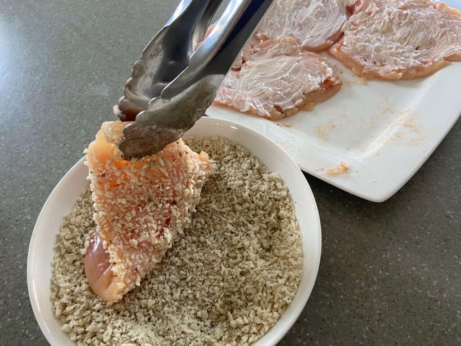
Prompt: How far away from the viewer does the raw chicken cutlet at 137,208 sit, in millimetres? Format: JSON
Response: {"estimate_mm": 307}

